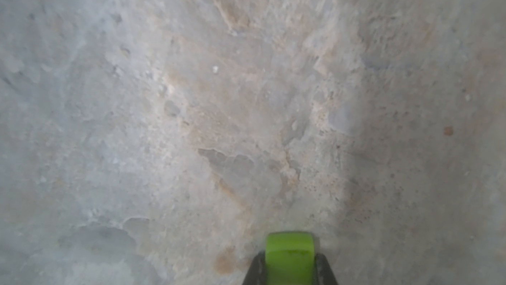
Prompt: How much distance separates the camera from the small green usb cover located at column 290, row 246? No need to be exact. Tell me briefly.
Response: Somewhere near 9cm.

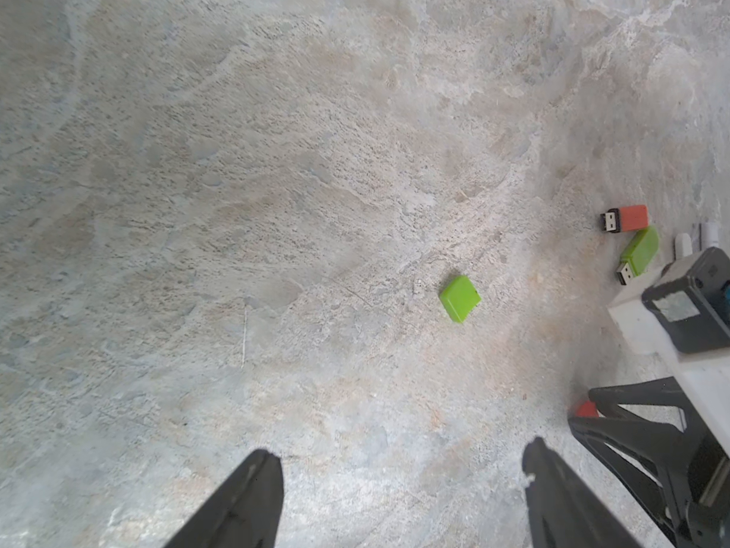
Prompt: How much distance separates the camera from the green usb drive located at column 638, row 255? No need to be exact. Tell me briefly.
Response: Somewhere near 29cm.

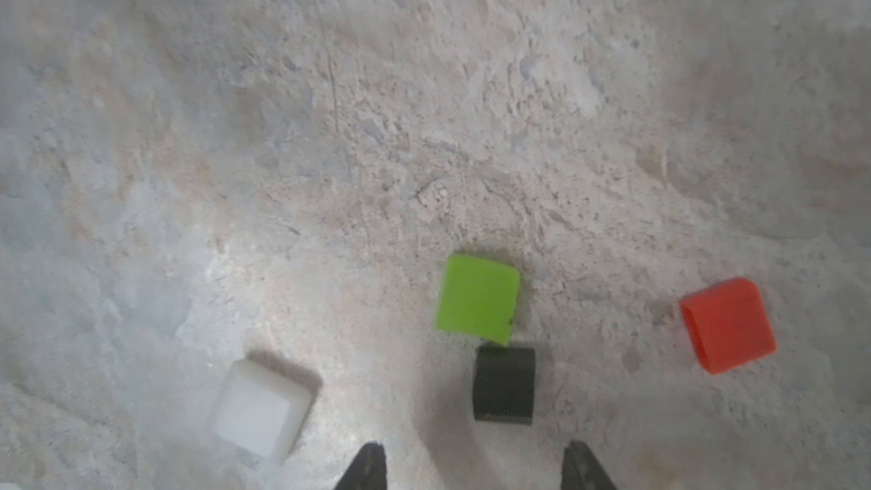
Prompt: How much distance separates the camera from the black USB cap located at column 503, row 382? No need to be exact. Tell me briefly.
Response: Somewhere near 11cm.

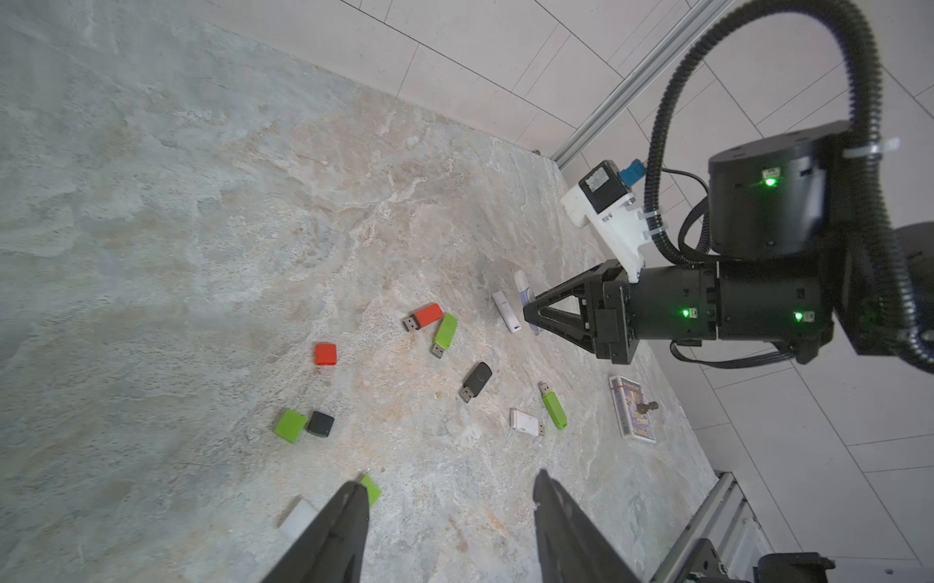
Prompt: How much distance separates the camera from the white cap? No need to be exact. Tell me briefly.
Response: Somewhere near 22cm.

